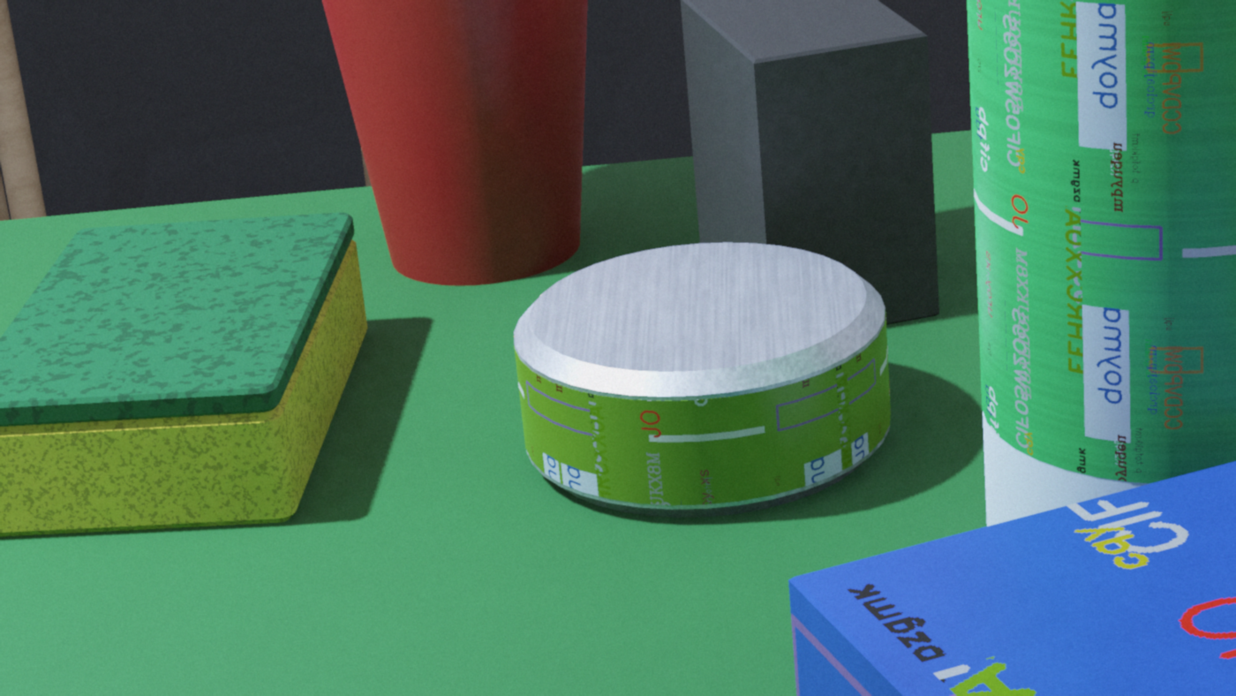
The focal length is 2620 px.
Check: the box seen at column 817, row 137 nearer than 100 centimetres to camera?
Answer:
yep
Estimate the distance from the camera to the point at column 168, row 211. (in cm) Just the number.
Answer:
79.6
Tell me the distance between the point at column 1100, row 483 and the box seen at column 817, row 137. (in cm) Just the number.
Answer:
17.7
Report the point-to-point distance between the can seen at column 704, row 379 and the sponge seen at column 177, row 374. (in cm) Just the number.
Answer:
12.1
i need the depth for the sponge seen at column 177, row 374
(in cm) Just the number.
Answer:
58.8
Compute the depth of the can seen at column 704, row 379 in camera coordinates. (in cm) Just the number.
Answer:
56.0
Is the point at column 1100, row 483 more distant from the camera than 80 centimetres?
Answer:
nope
